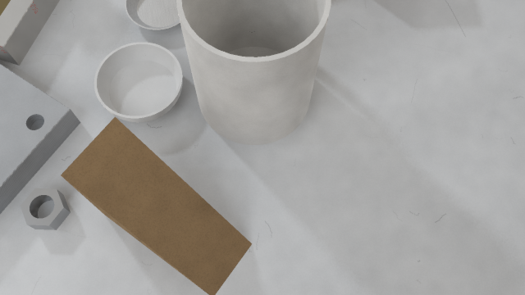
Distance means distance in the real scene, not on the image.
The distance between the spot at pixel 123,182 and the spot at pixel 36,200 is 9.2 cm.
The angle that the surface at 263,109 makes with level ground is 90°.
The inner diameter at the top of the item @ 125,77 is 6.2 cm.
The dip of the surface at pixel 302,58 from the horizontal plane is 90°.
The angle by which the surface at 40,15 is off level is 90°.
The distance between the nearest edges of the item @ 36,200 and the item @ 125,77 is 6.5 cm.
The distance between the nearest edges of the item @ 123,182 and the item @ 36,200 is 2.3 cm.
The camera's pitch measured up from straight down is 22°.
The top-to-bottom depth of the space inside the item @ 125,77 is 1.6 cm.
